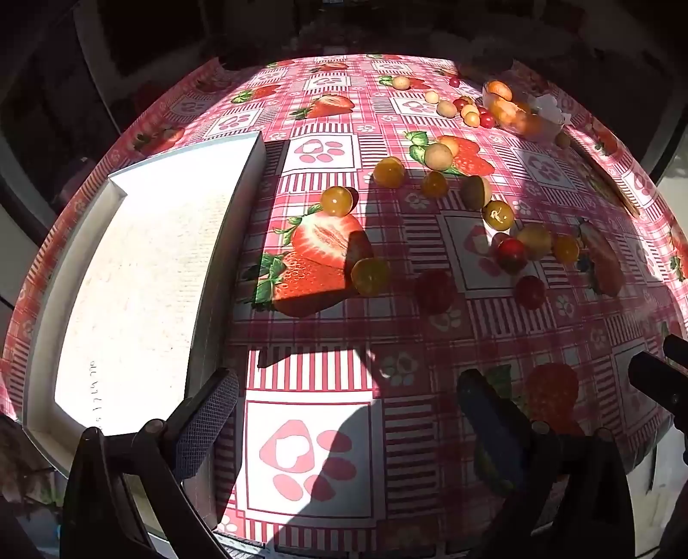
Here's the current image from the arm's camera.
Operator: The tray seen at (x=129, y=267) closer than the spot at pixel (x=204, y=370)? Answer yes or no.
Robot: no
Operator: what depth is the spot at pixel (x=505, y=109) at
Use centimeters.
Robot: 21.5
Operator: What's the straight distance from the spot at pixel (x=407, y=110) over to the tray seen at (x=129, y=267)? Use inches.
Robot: 13.5
